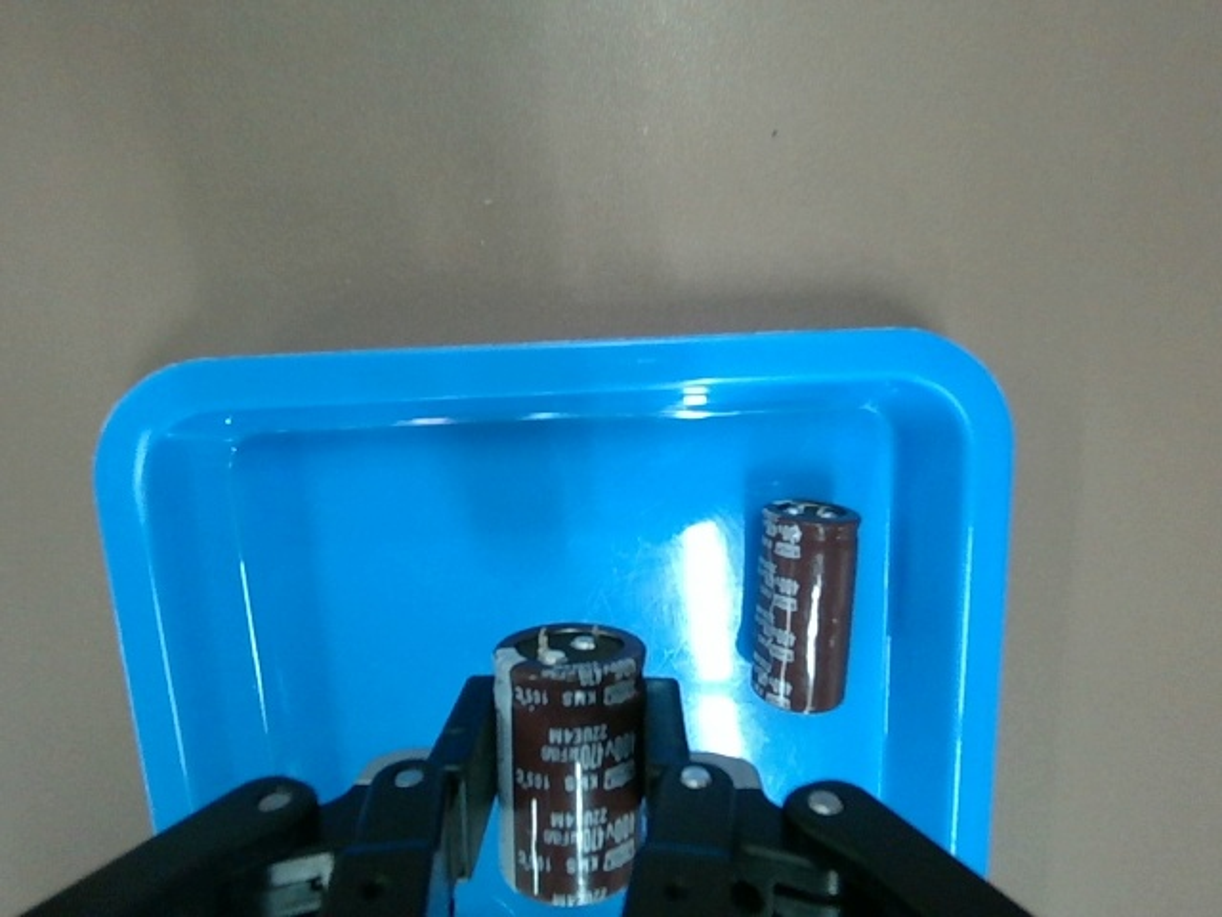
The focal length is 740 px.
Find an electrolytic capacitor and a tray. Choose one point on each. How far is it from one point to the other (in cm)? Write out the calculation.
Electrolytic capacitor: pixel (808, 553), depth: about 21.8 cm
Tray: pixel (333, 526), depth: about 24.0 cm
Difference across the image: about 14.9 cm
Depth difference = 24.0 - 21.8 = 2.2 cm
Distance = sqrt(difference across the image^2 + depth difference^2) = sqrt(14.9^2 + 2.2^2) = 15.1 cm
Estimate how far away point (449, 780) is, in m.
0.122
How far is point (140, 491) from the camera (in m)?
0.206
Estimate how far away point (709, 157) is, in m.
0.225
